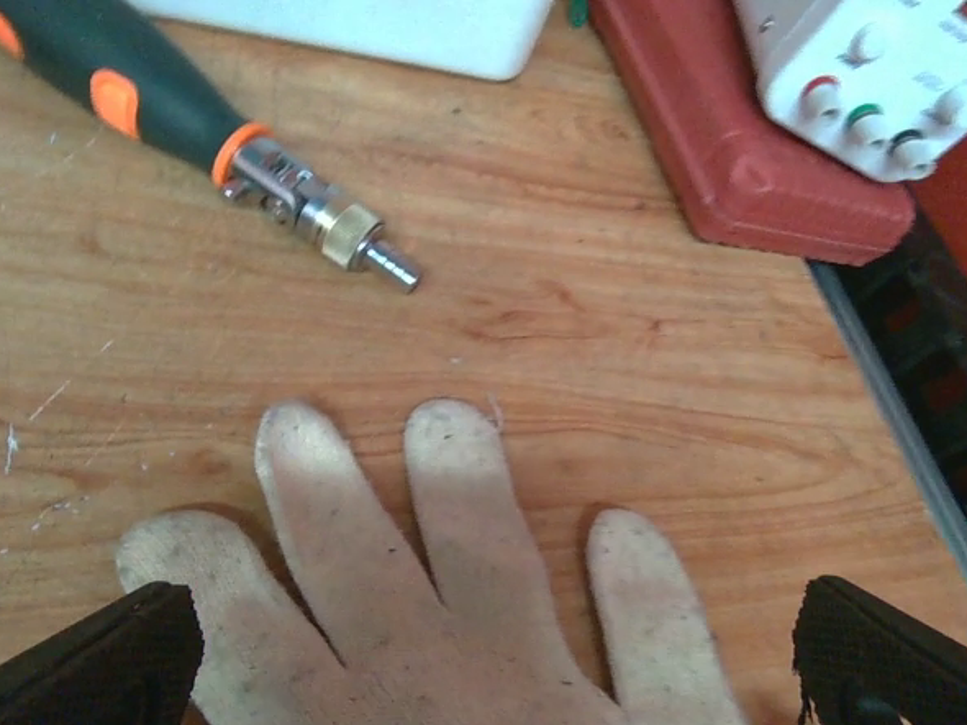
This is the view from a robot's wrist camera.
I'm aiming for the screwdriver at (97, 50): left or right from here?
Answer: Left.
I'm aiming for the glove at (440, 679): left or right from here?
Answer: Left.
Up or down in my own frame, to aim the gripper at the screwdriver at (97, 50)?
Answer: Up.
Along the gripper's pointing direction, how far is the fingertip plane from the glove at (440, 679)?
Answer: 3.4 cm.
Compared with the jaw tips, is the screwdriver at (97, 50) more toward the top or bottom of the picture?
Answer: Top.
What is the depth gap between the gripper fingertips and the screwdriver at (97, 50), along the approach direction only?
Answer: 15.1 cm.
